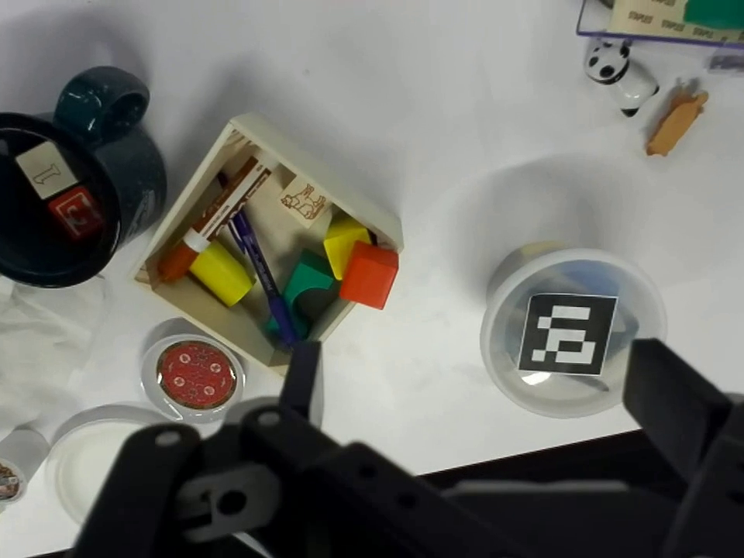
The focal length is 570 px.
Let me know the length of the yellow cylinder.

44 millimetres

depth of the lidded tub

373 millimetres

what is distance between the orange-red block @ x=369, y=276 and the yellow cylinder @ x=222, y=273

126 millimetres

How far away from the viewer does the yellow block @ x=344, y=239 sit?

370 millimetres

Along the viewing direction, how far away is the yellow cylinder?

414 millimetres

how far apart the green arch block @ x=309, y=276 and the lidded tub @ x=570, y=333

183 millimetres

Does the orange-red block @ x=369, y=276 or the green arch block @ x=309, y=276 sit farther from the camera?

The green arch block

